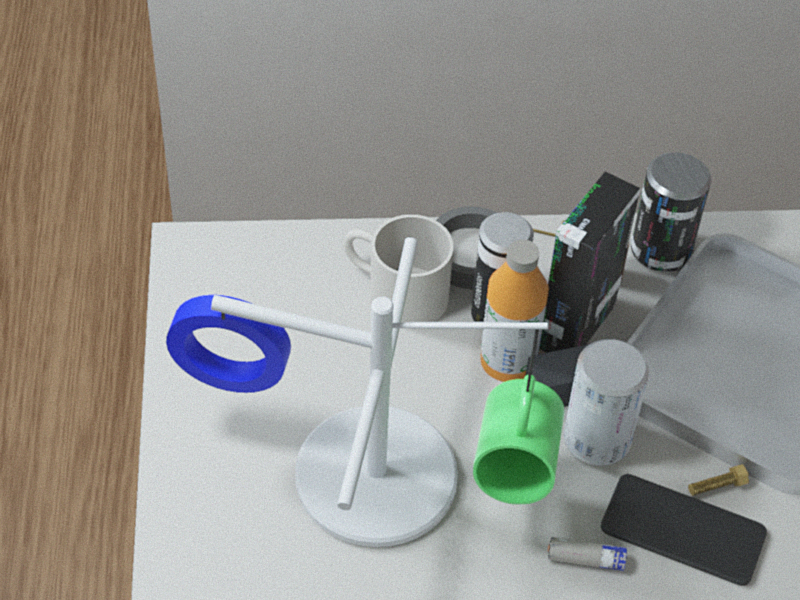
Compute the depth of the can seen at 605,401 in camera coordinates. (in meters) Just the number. 1.47
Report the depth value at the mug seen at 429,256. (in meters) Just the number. 1.67
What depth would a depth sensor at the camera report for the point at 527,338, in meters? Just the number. 1.56
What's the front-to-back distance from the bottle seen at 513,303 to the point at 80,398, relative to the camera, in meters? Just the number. 0.98
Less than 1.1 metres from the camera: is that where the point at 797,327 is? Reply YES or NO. NO.
